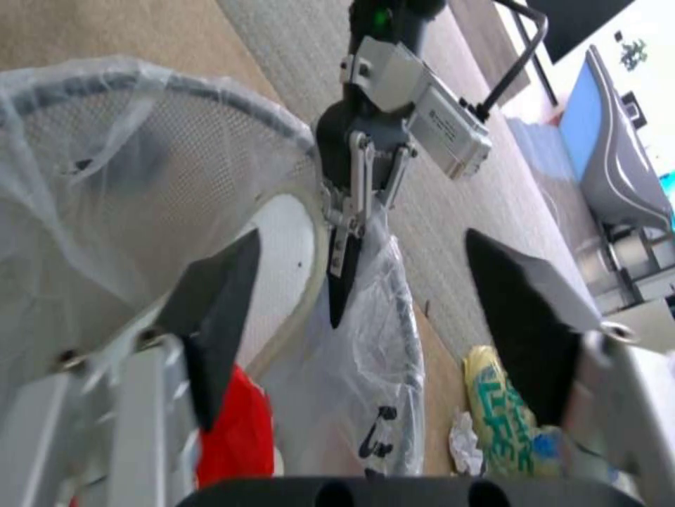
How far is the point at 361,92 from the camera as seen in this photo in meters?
0.211

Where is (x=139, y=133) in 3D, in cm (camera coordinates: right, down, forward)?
(-13.0, -5.9, 22.3)

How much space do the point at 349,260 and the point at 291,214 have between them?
0.164 feet

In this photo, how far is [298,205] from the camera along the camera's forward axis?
255 millimetres

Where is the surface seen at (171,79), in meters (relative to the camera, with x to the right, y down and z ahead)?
(-0.106, -0.083, 0.217)

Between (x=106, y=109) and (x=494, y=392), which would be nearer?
(x=106, y=109)

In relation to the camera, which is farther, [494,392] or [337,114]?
[494,392]

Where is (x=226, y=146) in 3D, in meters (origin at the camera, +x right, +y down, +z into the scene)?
(-0.082, -0.059, 0.253)

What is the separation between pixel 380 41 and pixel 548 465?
86.1cm

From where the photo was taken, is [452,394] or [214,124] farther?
[452,394]

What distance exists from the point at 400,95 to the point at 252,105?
104 mm

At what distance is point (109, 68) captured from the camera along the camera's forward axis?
0.197m

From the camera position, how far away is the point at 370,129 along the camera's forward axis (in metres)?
0.224

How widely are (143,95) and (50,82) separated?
46mm

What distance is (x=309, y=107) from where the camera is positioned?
0.857 meters

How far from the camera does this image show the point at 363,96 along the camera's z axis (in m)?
0.212

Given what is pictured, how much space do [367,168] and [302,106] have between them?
66.1cm

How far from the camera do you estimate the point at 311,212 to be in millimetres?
253

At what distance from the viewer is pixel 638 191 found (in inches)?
98.18

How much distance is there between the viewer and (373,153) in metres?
0.230

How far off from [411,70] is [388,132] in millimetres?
41
